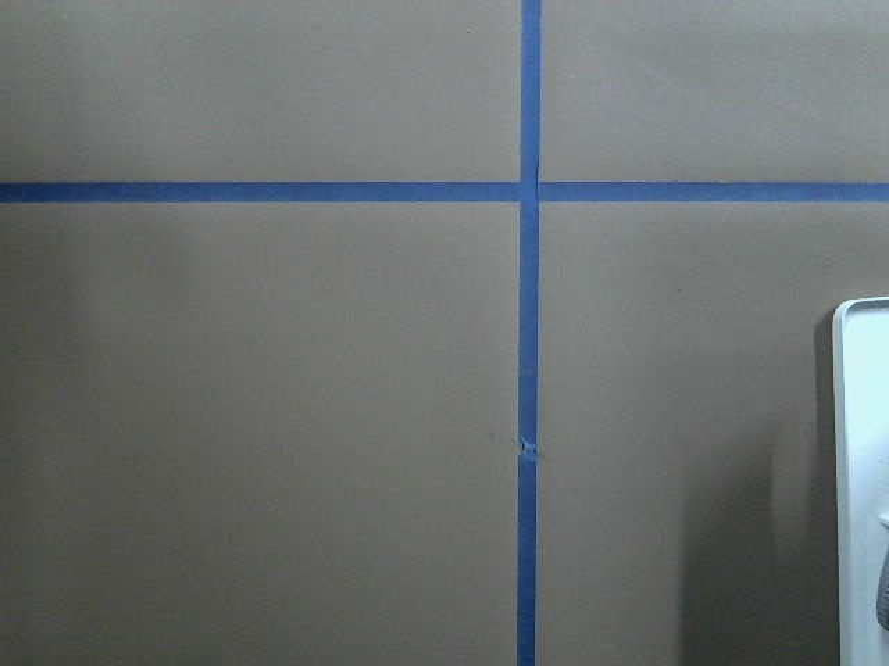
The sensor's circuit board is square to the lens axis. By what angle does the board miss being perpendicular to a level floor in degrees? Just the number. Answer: 85
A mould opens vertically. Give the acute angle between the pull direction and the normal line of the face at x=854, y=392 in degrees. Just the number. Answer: 3
